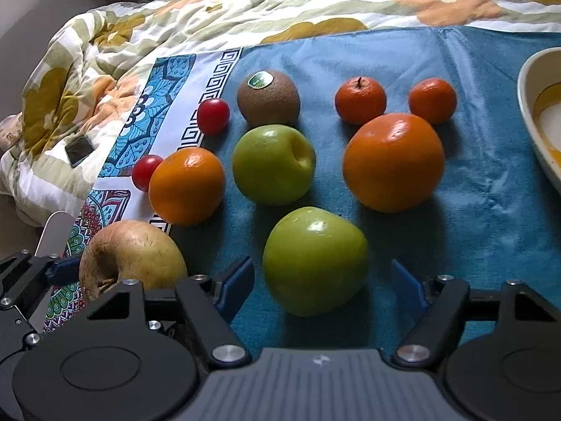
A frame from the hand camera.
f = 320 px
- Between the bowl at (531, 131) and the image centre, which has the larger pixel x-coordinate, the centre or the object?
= the object
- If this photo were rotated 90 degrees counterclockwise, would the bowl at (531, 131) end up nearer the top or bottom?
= top
